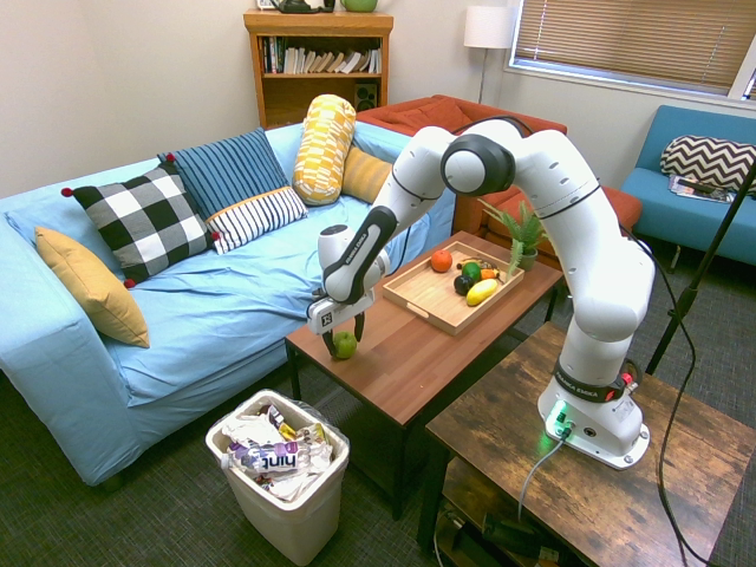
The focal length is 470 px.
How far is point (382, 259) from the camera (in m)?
1.076
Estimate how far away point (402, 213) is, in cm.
91.5
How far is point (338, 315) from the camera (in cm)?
119.2
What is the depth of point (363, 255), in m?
0.960
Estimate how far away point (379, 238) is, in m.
0.930
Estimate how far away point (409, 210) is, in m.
0.916
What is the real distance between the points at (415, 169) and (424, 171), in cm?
1.9
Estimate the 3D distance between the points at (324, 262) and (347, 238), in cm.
8.5
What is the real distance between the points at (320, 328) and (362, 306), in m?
0.136
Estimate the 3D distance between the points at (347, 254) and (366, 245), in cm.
5.2
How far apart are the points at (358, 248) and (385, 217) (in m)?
0.090
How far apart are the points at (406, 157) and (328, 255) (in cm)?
32.4
